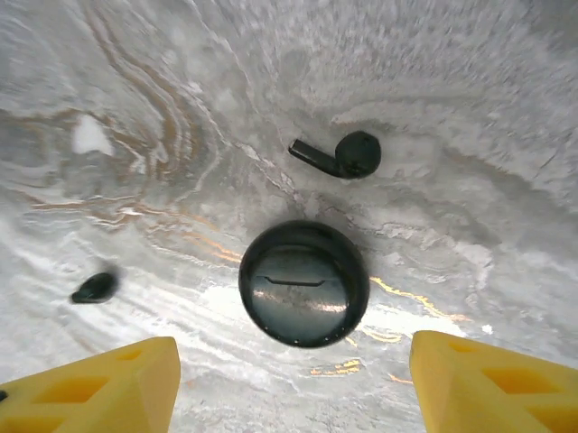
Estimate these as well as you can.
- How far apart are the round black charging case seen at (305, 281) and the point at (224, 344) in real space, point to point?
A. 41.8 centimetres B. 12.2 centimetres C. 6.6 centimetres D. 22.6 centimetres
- C. 6.6 centimetres
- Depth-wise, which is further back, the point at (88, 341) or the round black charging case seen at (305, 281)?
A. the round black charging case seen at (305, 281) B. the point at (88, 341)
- B. the point at (88, 341)
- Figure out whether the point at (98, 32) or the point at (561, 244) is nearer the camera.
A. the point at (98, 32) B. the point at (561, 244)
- B. the point at (561, 244)
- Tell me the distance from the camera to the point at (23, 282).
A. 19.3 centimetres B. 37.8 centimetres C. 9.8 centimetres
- A. 19.3 centimetres
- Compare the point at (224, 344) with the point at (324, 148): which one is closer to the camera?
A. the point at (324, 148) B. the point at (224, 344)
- A. the point at (324, 148)
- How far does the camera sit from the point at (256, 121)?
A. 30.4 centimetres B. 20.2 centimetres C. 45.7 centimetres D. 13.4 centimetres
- D. 13.4 centimetres
